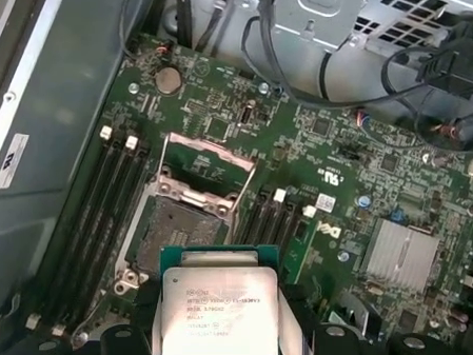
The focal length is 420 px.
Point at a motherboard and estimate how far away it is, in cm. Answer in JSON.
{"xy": [202, 156], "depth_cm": 32.1}
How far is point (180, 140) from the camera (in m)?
0.321
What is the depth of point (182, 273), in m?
0.156
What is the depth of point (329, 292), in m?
0.312
